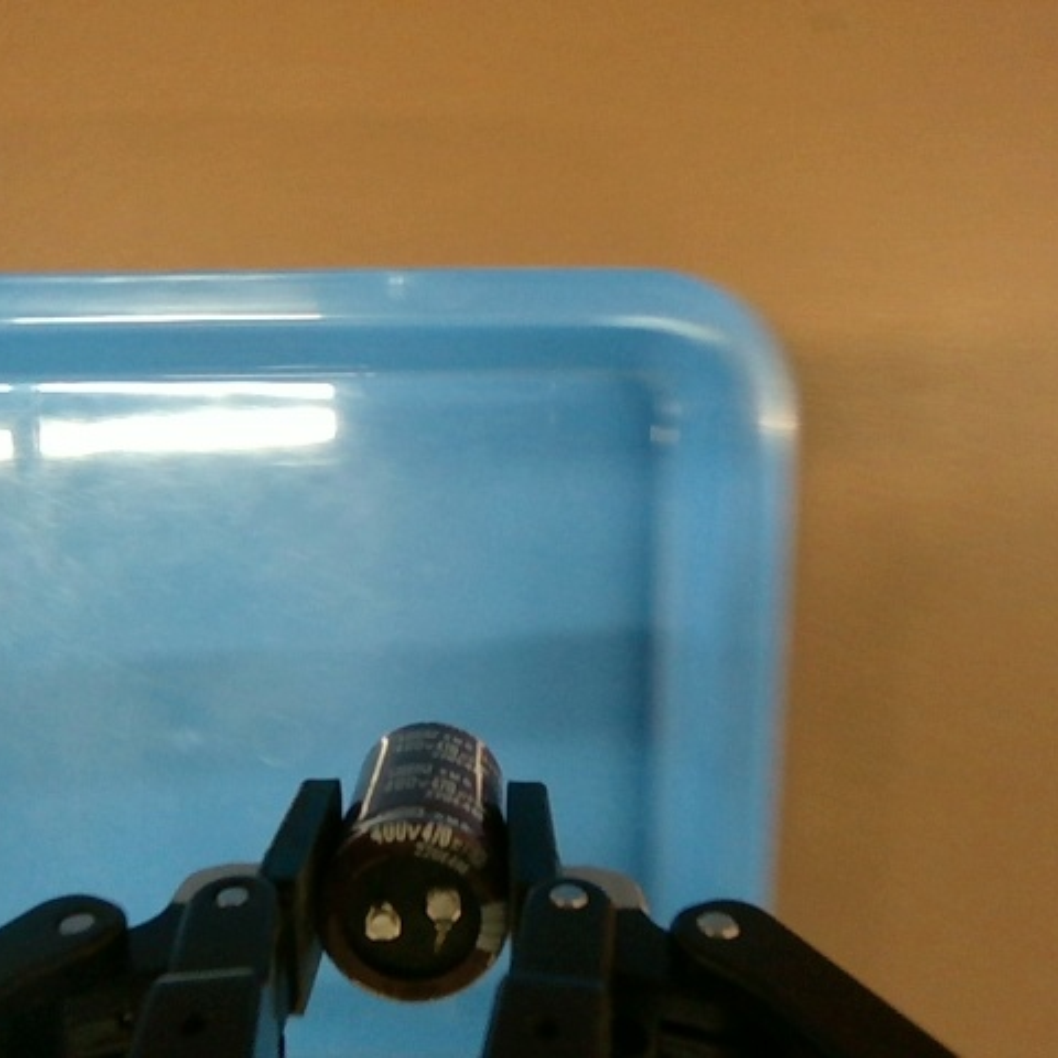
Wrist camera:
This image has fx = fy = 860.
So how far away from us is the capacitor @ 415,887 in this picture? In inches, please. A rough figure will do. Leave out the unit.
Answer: 5
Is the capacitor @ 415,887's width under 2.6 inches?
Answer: Yes.
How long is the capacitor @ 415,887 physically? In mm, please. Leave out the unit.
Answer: 50
